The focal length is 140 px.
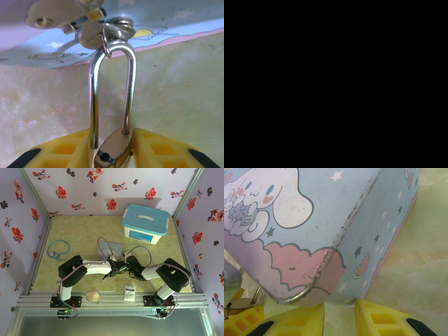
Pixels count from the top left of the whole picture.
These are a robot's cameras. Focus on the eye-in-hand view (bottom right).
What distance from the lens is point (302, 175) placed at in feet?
0.24

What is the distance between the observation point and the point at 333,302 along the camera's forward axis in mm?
73

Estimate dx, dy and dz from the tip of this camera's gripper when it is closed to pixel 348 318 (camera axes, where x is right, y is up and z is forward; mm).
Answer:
(7, -16, 14)

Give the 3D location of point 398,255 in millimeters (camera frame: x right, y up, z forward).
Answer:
(50, -2, 110)

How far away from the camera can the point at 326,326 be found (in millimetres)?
112

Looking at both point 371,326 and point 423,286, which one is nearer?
point 371,326

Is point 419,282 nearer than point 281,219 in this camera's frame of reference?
No

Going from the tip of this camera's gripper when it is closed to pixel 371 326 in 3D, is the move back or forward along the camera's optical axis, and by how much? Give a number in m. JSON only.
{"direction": "back", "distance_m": 0.034}

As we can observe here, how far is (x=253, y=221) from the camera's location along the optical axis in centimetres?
7.8

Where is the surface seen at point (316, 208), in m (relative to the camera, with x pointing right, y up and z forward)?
(-0.009, 0.019, 0.060)

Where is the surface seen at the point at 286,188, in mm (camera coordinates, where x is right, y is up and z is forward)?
(-29, 36, 77)

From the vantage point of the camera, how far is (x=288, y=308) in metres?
0.14

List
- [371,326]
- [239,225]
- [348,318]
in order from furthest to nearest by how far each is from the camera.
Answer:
[348,318], [239,225], [371,326]

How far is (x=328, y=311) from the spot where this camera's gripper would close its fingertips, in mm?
29

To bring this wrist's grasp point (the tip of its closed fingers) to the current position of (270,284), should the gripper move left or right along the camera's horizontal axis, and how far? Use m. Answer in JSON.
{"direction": "left", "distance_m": 0.028}

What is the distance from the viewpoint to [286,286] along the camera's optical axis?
5.1cm

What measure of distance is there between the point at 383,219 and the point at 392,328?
55 millimetres

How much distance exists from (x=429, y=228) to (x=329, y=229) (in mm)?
95

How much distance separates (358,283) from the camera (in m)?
0.09

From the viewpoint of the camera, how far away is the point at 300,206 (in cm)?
6.6

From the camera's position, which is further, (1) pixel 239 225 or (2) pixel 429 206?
(2) pixel 429 206

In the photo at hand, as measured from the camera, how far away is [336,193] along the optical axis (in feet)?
0.19

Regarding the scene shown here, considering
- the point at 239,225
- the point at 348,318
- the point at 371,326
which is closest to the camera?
the point at 371,326

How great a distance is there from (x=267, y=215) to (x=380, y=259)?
0.263 feet

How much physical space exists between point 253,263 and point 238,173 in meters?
0.10

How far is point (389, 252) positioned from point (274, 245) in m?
0.09
